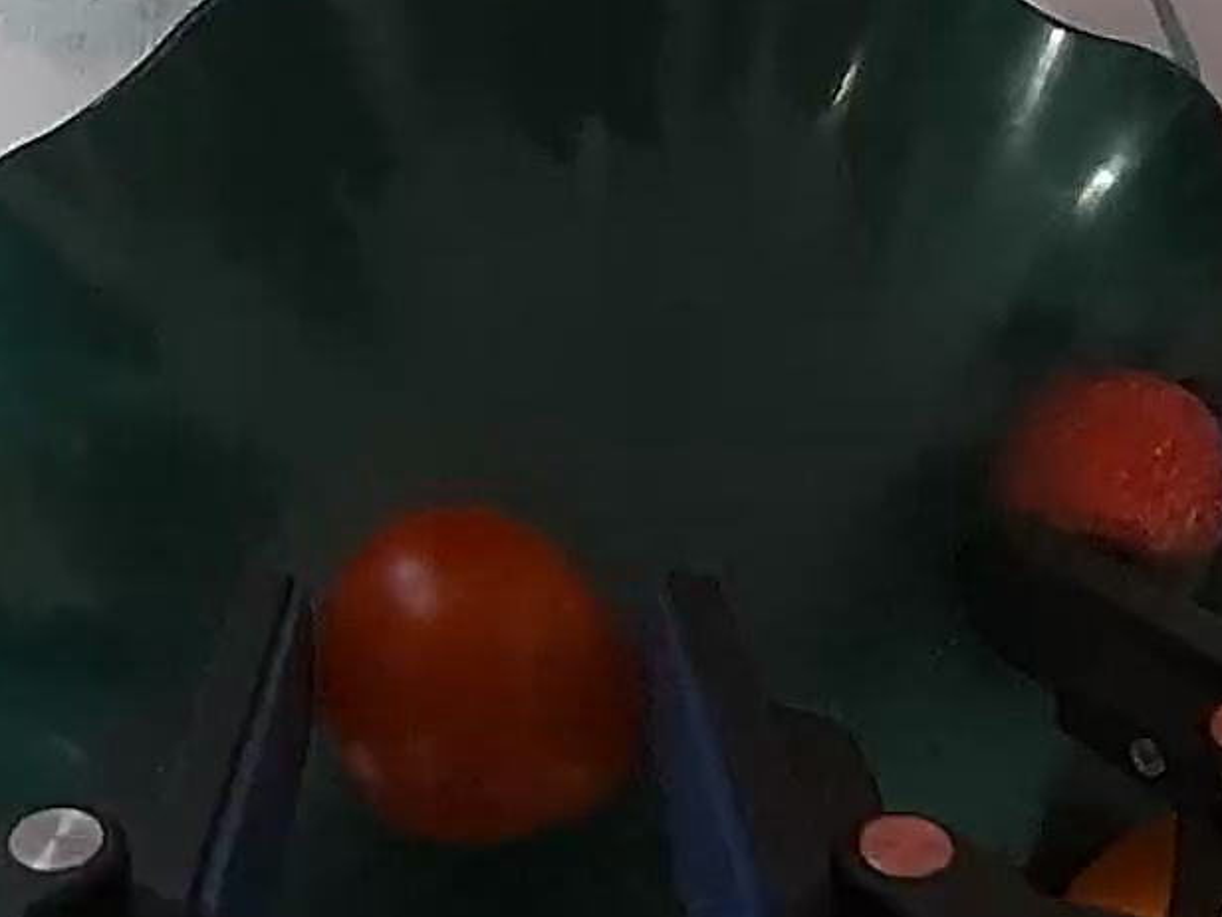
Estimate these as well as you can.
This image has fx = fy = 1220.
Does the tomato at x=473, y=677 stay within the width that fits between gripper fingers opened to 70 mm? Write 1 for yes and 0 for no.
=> 1
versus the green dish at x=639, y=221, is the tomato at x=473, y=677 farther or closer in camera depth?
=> closer
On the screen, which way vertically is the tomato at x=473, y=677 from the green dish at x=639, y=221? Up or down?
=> down
